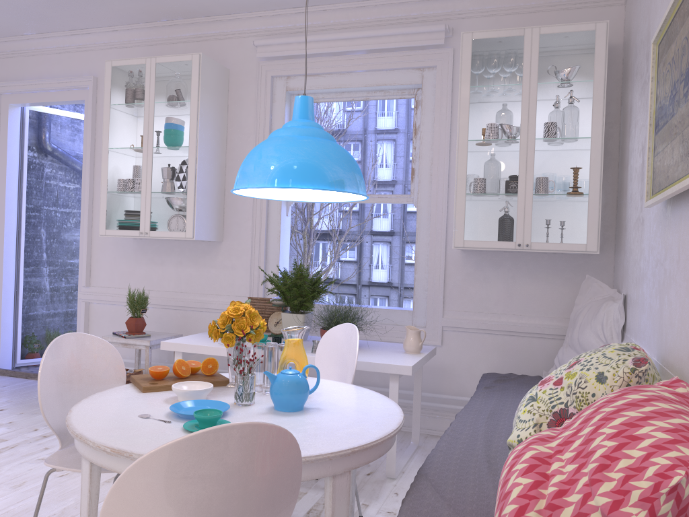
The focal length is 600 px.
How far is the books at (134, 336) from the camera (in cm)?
427.0
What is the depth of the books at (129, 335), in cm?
427.0
